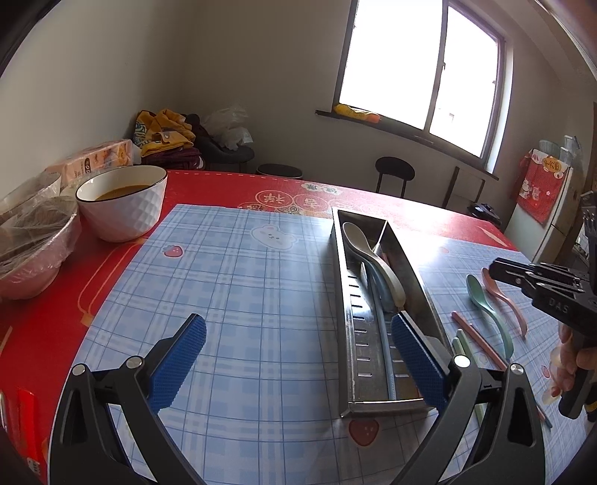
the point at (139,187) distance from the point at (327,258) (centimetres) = 31.1
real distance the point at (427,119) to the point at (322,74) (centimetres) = 79.0
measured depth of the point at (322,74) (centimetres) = 94.4
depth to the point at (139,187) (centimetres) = 29.7
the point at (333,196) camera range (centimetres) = 50.2
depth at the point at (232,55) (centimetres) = 84.2
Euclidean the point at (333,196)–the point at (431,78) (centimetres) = 140.4
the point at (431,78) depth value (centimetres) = 102.3
